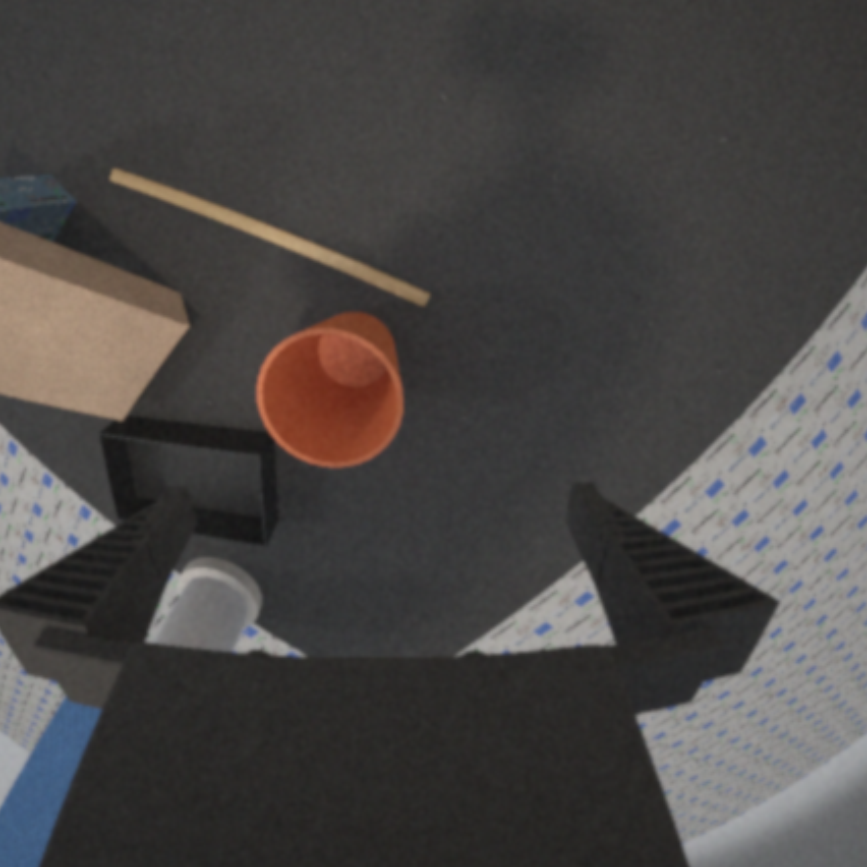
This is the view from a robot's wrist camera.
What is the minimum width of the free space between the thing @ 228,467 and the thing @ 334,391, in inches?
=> 2.5
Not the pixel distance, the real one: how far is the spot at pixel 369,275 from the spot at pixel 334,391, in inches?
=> 3.5
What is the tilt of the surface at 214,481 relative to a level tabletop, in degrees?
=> 0
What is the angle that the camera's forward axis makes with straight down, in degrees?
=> 26
